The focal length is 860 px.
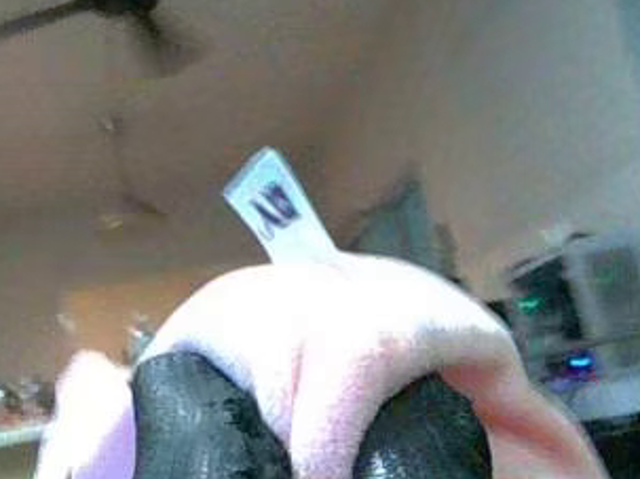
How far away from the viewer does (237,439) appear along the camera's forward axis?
0.07 m

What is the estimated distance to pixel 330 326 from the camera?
7.9 cm

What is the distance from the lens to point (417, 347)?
0.272ft

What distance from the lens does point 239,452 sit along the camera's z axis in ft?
0.22

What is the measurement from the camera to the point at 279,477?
0.07m

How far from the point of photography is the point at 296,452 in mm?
70

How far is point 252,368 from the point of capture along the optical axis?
77 millimetres

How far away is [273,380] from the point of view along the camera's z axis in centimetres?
7.5
